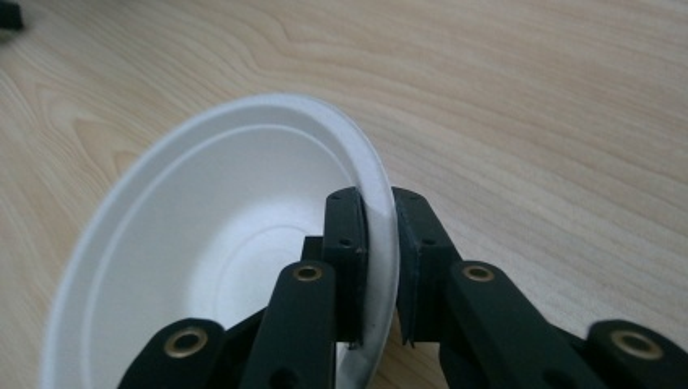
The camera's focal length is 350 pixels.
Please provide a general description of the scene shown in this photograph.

A black two-fingered gripper is holding the rim of a round white bowl, with one finger inside the bowl and the other outside. The surface beneath has a light wood-grain finish. A small part of a dark object is visible in the upper left corner.

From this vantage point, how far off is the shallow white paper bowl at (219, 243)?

16 cm

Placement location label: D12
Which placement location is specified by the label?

The specified placement location is D12.

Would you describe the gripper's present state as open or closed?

Closed on an object.

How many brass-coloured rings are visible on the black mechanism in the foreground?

There are four brass-coloured rings visible.

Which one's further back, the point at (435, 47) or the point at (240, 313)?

the point at (435, 47)

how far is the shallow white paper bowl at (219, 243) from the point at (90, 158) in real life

13 cm

